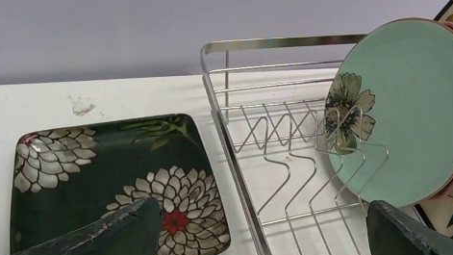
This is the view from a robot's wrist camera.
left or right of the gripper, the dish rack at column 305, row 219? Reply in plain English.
Right!

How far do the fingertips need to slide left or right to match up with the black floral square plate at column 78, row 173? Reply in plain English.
Estimate: 20.8 cm left.

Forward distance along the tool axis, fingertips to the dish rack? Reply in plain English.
14.4 cm more.

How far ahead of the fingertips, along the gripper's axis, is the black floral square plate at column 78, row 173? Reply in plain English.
About 16.6 cm along the axis.

